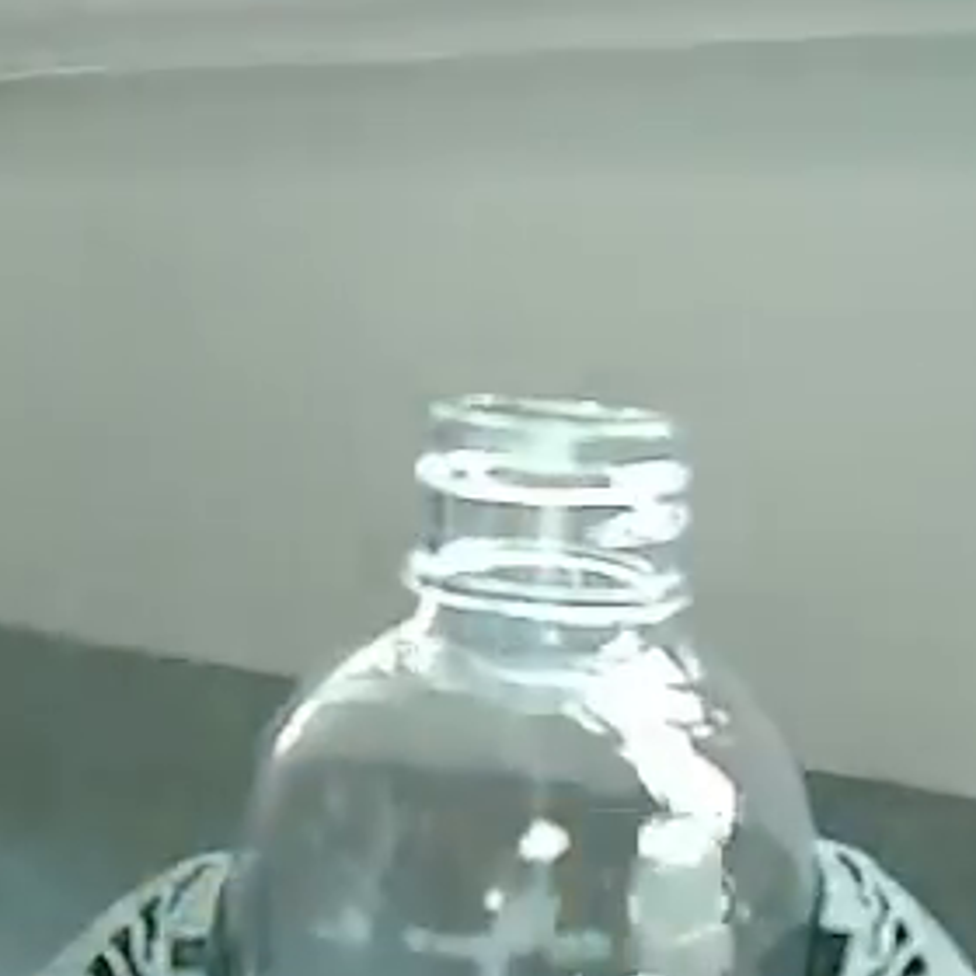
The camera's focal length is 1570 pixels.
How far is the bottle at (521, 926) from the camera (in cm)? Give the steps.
Actual span: about 4.3 cm
Edges: (229, 895), (801, 956)
Span in the image = sqrt((801 - 229)^2 + (956 - 895)^2) = 575 px
Depth = focal length * actual span / span in the image = 1570 * 4.3 / 575 = 11.7 cm
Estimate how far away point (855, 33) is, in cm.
37.9
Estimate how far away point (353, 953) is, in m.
0.11
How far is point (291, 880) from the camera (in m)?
0.12
